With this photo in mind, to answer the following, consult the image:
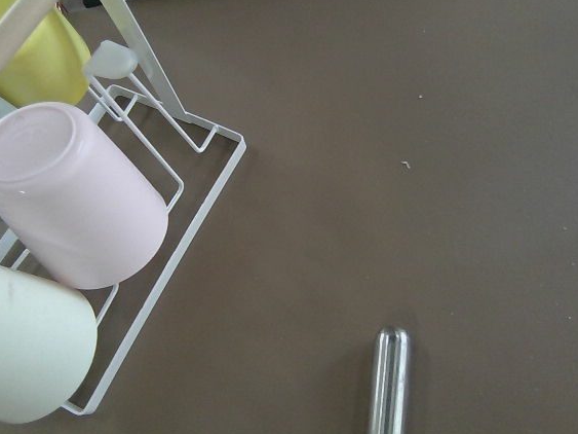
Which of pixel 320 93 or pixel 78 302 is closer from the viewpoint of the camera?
pixel 78 302

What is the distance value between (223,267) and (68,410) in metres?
0.142

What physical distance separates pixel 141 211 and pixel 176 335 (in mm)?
122

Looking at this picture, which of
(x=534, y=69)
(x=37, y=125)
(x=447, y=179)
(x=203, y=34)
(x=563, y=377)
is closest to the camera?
(x=37, y=125)

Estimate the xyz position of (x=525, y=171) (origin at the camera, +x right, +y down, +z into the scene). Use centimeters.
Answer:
(18.0, -3.5, 36.2)

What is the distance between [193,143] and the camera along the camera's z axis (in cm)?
36.0

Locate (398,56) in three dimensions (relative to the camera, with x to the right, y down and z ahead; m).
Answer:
(0.094, -0.138, 0.408)

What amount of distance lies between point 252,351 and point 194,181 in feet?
0.457

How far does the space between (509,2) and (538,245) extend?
22.4 cm

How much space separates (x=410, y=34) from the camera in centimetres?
41.5

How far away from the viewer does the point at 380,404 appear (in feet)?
1.000

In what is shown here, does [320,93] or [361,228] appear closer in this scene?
[361,228]

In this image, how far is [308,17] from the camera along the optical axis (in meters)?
0.430

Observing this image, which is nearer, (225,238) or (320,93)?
(225,238)

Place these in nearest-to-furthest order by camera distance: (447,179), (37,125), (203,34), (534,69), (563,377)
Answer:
1. (37,125)
2. (563,377)
3. (447,179)
4. (534,69)
5. (203,34)

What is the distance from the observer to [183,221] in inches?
14.55

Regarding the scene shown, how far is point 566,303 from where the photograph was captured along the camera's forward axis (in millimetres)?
327

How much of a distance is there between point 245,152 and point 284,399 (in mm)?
189

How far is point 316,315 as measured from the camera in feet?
1.111

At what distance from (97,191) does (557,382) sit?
0.304m

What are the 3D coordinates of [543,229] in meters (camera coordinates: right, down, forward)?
(0.185, 0.009, 0.346)

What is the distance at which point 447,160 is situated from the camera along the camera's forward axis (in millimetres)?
371

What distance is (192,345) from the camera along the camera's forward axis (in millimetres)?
339
